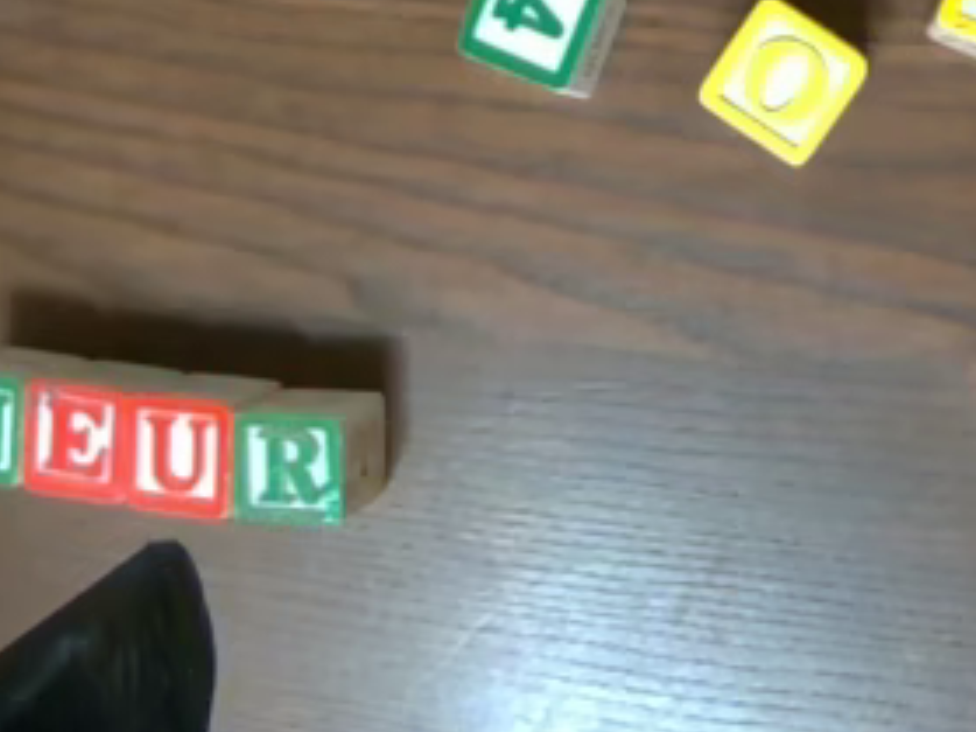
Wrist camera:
the yellow cube @ (785, 82), width
Report lengths in cm. Number only. -> 2.9
What is the depth value of the yellow cube @ (785, 82)? Report lengths in cm. Number only. -> 26.3
